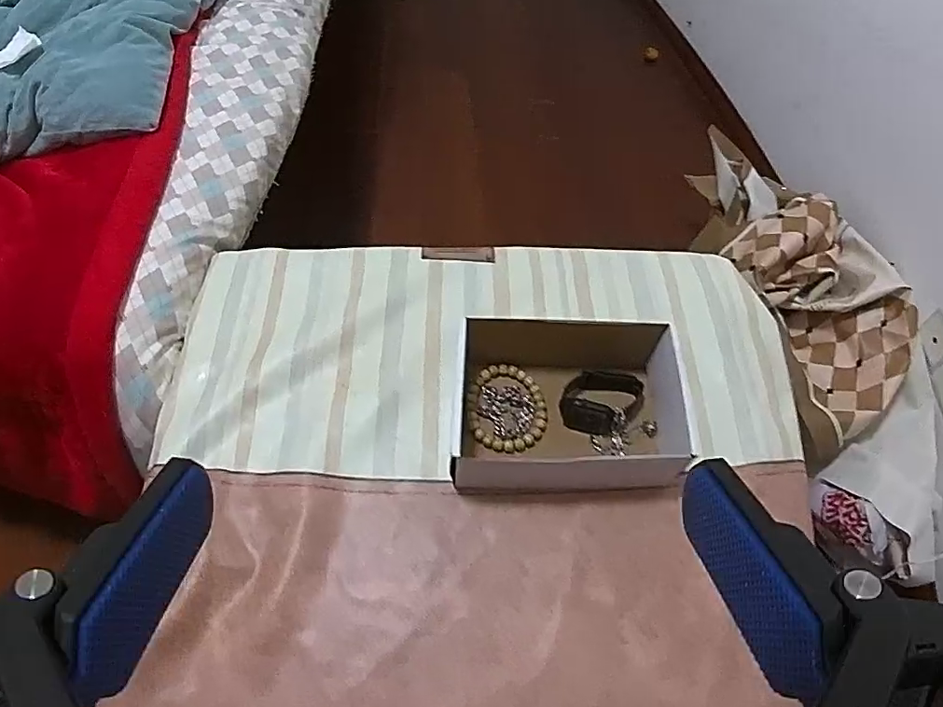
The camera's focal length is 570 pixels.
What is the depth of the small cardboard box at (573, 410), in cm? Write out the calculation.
Real size: about 13.4 cm
Edges: (573, 321), (573, 491)
Apparent size = 491 - 321 = 170 px
Distance = focal length * real size / apparent size = 570 * 13.4 / 170 = 44.9 cm
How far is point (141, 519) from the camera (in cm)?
8.4
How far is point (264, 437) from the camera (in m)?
0.451
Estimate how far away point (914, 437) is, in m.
0.670
